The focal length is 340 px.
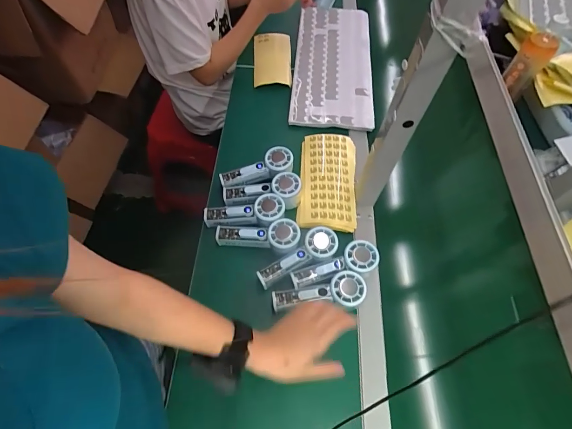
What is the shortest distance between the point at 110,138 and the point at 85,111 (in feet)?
0.450

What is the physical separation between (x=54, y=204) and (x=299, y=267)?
0.430 m

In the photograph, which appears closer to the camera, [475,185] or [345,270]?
[345,270]

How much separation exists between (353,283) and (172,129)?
0.855m

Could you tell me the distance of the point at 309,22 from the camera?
0.975 m

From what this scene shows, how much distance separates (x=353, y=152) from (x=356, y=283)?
1.074 feet

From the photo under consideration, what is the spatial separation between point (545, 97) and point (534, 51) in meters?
0.099

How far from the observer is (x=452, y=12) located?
358mm

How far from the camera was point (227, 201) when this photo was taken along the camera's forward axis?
0.674m

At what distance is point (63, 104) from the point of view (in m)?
1.312

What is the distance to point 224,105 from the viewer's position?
98.7cm

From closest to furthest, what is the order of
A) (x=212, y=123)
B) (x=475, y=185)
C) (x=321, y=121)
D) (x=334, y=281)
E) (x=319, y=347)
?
(x=319, y=347), (x=334, y=281), (x=321, y=121), (x=212, y=123), (x=475, y=185)

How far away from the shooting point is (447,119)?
1.630m

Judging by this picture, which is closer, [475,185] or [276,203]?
[276,203]

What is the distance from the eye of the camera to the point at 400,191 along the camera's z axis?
6.291 feet

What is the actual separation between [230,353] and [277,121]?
58.8cm

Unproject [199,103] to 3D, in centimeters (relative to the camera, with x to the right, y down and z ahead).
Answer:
(-25.4, -32.5, 97.3)

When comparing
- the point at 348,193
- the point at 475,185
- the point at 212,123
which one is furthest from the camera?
the point at 475,185

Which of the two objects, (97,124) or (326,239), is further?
(97,124)

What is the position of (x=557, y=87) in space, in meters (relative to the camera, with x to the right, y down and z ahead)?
(0.570, -0.268, 0.741)

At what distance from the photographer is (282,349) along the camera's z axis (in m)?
0.446

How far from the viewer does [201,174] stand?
1.507m

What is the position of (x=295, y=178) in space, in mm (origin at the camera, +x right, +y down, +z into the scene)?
(18, -71, 666)
